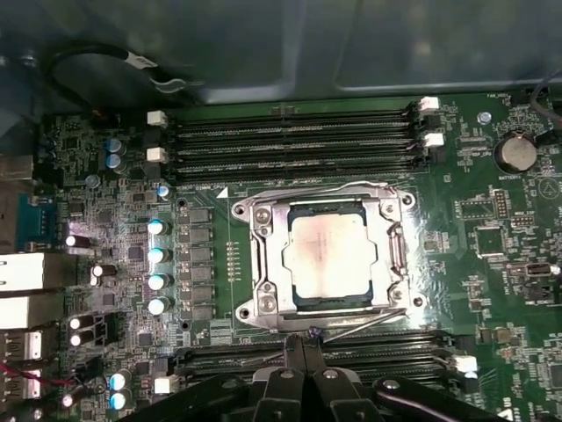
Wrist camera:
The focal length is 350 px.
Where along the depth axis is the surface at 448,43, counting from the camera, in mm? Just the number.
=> 162
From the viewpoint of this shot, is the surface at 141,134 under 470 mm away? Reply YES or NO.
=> YES
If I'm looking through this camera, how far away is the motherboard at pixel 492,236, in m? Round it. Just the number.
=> 0.20
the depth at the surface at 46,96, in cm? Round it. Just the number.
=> 18
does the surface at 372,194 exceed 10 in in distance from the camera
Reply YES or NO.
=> NO
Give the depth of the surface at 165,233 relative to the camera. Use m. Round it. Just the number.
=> 0.19
